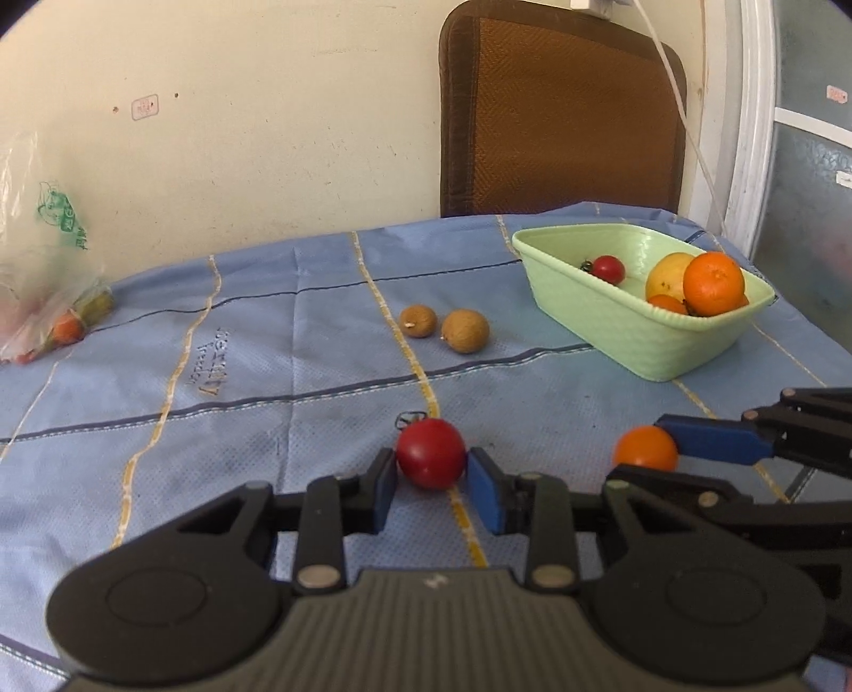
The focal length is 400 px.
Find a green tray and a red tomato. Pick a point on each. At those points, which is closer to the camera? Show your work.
Green tray: at (658, 344), depth: about 19.7 cm
Red tomato: at (430, 447), depth: about 15.1 cm
Comparison: 15.1 < 19.7
Answer: red tomato
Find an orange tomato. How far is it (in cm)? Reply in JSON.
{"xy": [646, 445], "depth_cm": 14.6}
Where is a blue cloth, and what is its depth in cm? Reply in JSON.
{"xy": [294, 382], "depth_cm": 22.3}
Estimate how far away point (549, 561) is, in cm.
6.4
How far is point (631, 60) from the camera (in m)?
0.346
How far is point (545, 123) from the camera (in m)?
0.385
